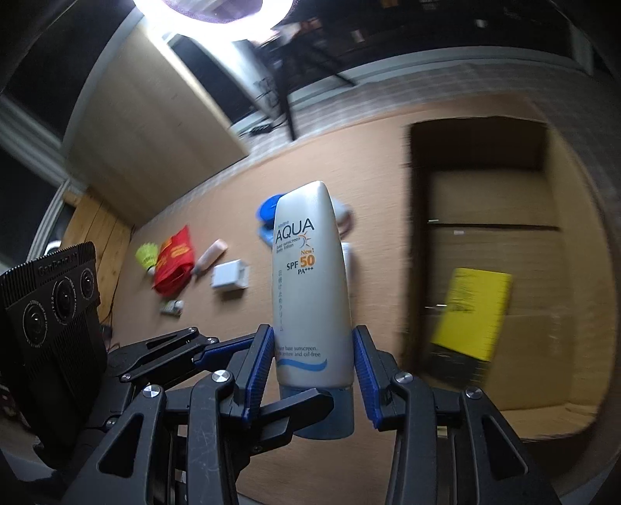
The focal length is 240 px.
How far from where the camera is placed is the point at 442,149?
0.197 m

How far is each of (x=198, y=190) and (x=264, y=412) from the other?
566 mm

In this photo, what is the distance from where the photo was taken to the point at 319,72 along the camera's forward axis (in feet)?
1.279

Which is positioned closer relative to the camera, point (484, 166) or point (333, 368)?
point (333, 368)

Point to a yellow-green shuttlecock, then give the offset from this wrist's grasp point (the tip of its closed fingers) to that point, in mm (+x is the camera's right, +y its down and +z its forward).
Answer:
(146, 255), offset (-380, -66, 334)

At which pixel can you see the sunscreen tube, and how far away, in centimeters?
[311,272], 12.6 centimeters

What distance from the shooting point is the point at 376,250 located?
238 millimetres

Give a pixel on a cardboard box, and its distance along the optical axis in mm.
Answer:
[481, 155], 181 mm

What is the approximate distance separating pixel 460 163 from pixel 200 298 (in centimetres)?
40.4

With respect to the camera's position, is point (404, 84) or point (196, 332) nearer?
point (196, 332)

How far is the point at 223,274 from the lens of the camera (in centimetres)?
31.0

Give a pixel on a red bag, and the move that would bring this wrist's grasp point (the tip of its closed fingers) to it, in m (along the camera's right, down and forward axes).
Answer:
(175, 260), offset (-0.241, -0.049, 0.249)

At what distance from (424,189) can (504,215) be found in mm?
91

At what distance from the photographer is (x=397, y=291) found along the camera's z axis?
0.213 meters

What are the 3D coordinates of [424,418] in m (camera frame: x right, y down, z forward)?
(0.037, 0.049, 0.061)

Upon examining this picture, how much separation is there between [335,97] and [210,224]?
0.353m

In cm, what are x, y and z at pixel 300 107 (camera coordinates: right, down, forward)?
(-2.3, -34.8, 44.0)

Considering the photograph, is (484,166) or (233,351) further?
(484,166)

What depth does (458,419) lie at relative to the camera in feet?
0.208

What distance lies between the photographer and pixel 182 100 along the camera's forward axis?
1.109 feet

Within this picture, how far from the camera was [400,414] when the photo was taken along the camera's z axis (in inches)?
2.67
